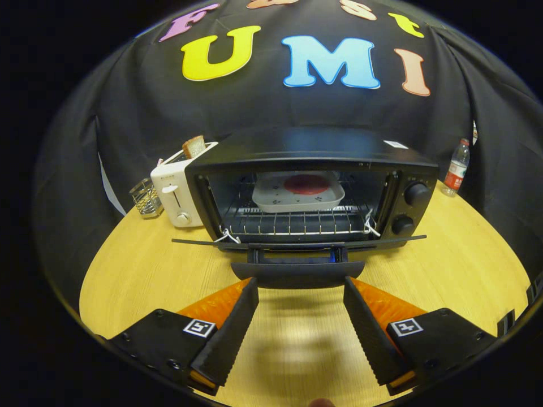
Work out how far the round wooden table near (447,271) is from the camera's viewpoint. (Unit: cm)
18.1 centimeters
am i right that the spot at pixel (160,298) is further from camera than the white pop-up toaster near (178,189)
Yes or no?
no
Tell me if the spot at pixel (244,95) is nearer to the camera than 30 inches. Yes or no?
yes
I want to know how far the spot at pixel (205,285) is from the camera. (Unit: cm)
25.5 centimeters
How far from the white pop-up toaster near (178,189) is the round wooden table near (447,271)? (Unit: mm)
504 millimeters
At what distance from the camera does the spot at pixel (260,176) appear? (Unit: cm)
39.9 centimeters
